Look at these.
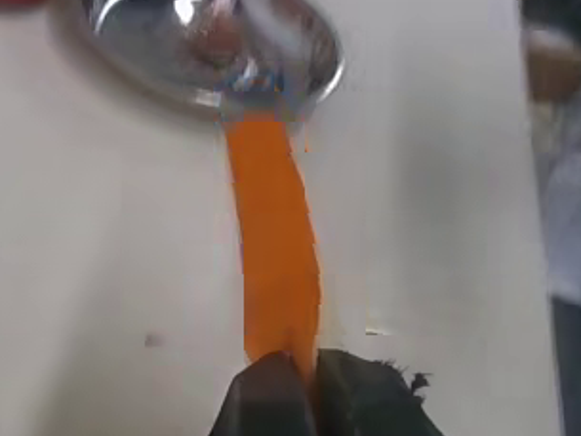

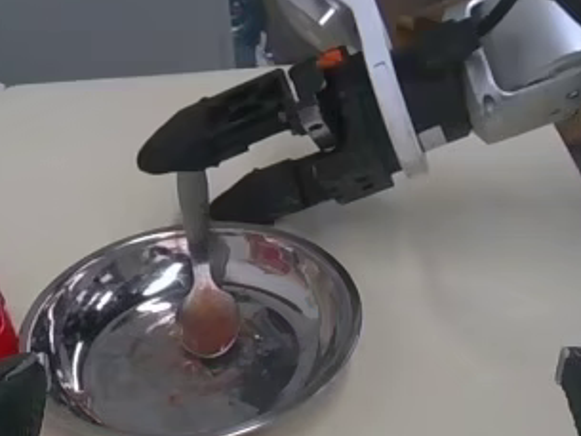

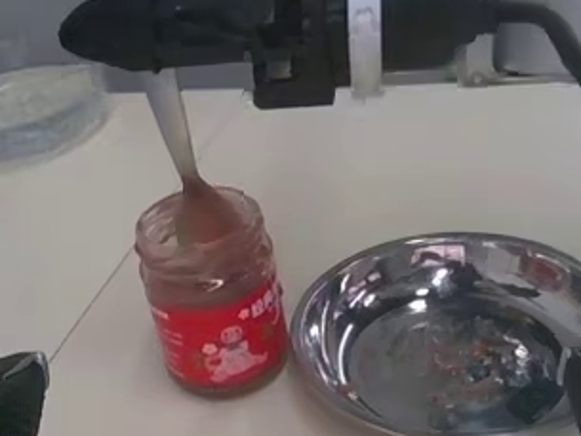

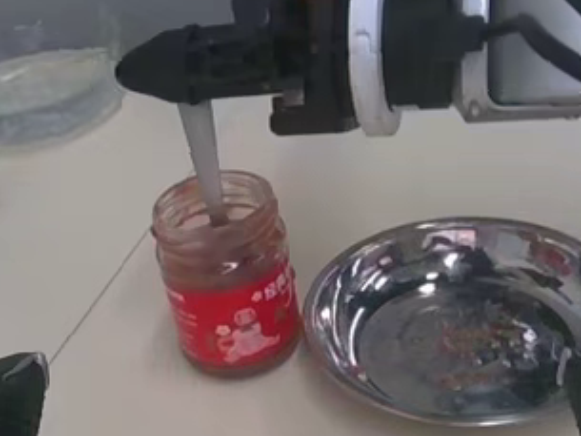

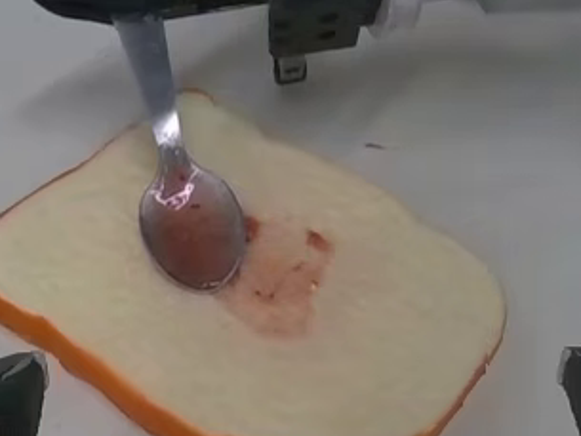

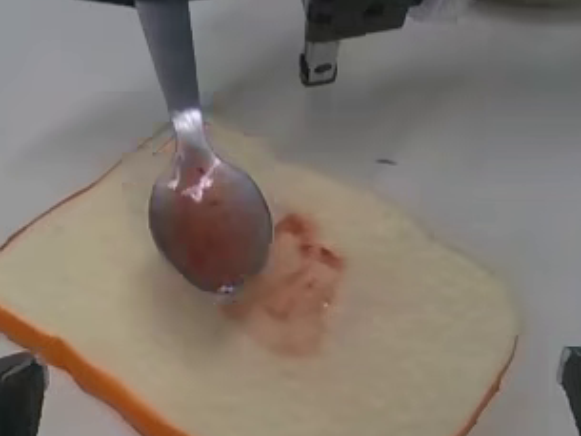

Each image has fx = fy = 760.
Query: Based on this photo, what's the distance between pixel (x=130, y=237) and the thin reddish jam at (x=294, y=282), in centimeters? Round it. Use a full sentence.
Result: A string stretched from pixel (x=130, y=237) to the thin reddish jam at (x=294, y=282) would measure 6 cm.
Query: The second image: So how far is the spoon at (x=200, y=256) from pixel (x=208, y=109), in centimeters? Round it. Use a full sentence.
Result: Taking depth into account, the spoon at (x=200, y=256) and pixel (x=208, y=109) are 7 cm apart.
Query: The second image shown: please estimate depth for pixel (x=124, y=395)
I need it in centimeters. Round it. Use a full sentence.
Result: The distance from the camera to pixel (x=124, y=395) is 30 cm.
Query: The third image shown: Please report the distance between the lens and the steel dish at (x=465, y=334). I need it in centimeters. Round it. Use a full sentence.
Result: The steel dish at (x=465, y=334) sits 35 cm from the camera.
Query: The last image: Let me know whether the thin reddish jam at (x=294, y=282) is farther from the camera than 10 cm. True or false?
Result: True
